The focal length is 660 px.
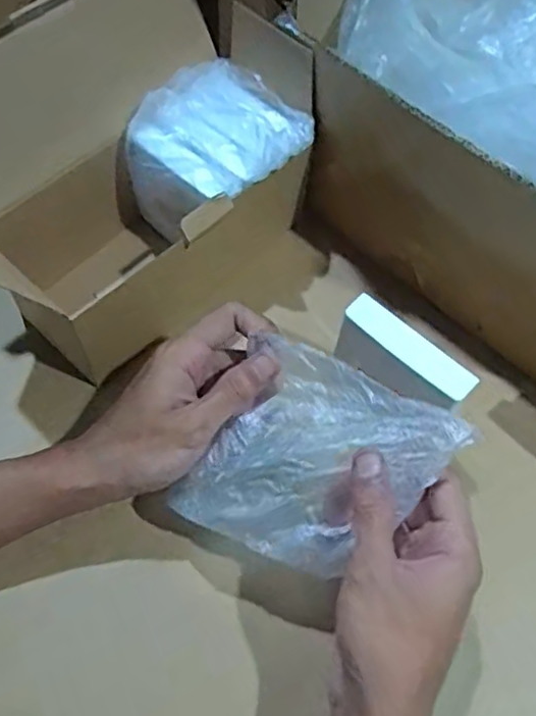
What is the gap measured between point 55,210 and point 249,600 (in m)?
0.308

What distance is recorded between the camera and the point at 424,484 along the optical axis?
13.83 inches

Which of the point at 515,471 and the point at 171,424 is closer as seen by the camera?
the point at 171,424

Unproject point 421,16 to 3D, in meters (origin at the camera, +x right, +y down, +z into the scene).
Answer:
(0.106, -0.237, 0.449)

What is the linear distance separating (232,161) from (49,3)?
0.144 meters

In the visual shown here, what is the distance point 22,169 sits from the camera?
39.3 centimetres

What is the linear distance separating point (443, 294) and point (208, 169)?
191 mm

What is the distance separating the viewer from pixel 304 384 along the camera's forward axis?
0.371m

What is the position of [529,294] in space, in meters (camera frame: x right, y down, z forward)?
(0.166, -0.041, 0.421)

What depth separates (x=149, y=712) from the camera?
0.375 m

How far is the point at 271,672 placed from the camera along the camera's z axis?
1.268 feet

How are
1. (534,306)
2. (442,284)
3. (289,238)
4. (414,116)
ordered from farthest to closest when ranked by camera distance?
(289,238), (442,284), (534,306), (414,116)

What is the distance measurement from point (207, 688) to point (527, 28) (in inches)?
17.70

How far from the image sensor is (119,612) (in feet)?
1.295

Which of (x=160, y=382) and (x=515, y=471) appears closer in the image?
(x=160, y=382)

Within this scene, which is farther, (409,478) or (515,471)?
(515,471)

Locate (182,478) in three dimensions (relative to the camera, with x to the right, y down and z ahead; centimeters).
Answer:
(-4.8, 6.8, 37.5)

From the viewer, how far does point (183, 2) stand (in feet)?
1.453

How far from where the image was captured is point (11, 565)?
40.1cm

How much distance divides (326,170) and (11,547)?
332mm

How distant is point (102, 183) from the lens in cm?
47.8

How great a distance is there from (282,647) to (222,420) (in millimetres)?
140

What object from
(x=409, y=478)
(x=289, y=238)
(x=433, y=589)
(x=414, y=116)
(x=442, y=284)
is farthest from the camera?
(x=289, y=238)
